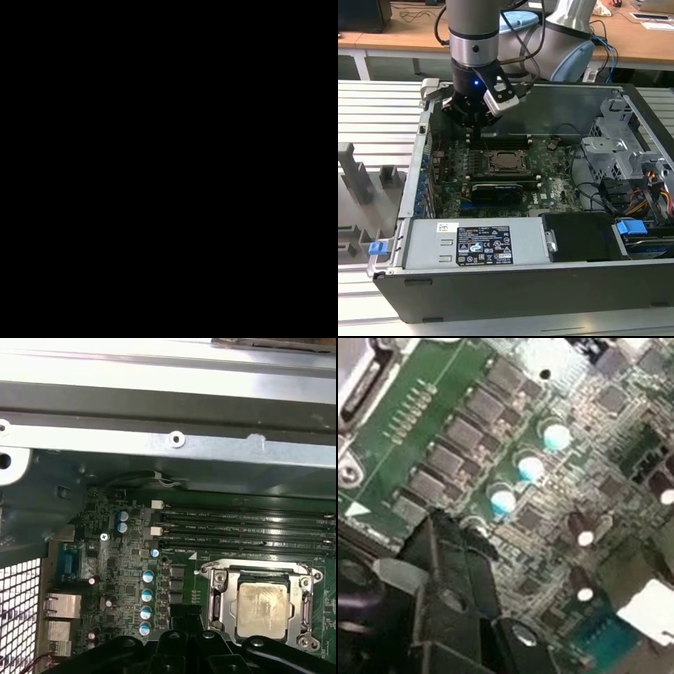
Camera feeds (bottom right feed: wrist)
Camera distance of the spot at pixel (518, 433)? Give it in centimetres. 21.4cm
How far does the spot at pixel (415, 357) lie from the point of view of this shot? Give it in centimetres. 20.0cm
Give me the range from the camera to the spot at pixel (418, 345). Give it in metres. 0.199m
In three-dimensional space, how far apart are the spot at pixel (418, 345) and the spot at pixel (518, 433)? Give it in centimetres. 4.1cm
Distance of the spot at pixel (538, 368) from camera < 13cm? no
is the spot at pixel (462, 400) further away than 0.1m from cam yes
